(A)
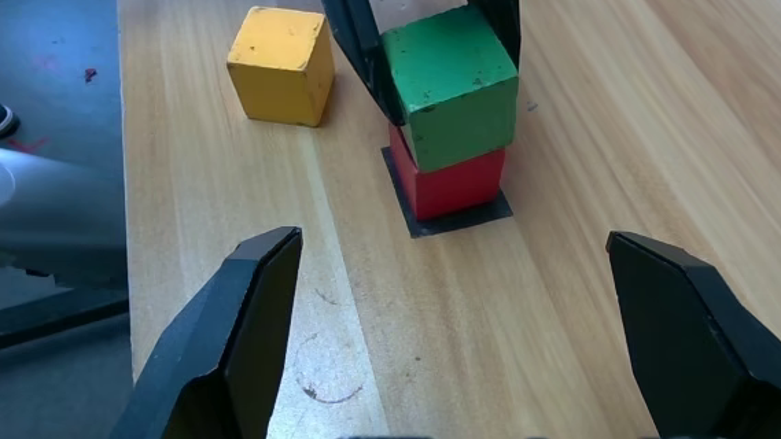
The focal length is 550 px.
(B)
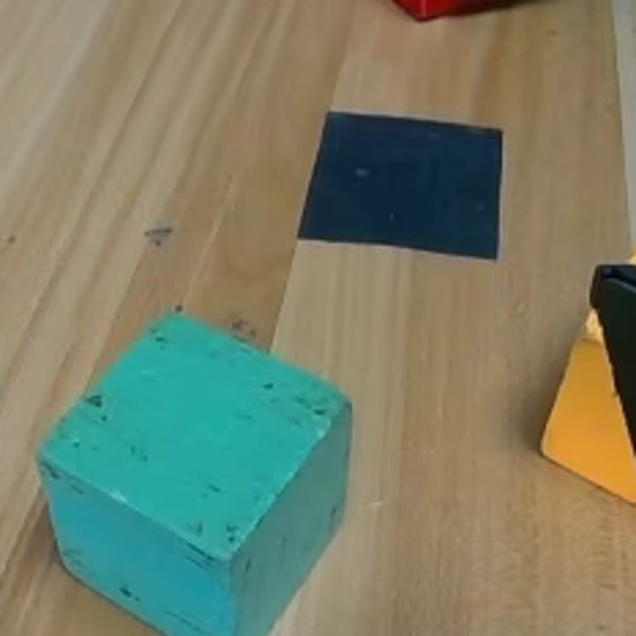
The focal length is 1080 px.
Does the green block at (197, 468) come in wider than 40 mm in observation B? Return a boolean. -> true
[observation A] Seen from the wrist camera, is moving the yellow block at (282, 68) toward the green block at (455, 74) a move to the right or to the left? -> right
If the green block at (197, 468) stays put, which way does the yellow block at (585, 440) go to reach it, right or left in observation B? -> left
